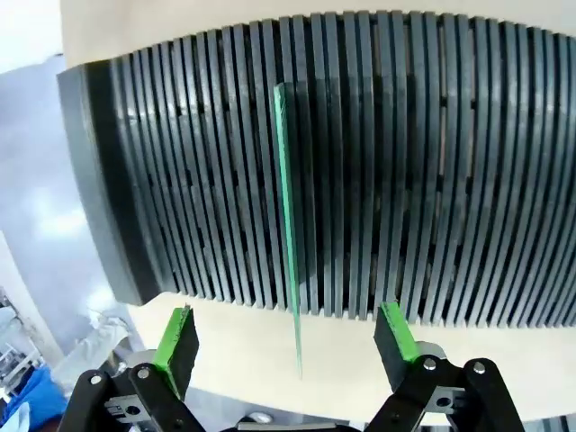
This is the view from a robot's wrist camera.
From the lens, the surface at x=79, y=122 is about 170 millimeters away.
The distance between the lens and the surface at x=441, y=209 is 157 millimeters.
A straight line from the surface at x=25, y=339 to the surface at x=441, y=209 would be 4508 millimeters long.
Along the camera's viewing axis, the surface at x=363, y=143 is 157 millimeters out.
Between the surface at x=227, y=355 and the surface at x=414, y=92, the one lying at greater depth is the surface at x=227, y=355.
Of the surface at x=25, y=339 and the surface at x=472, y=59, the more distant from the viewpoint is the surface at x=25, y=339.
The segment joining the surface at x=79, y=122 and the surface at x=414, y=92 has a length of 194 millimeters.
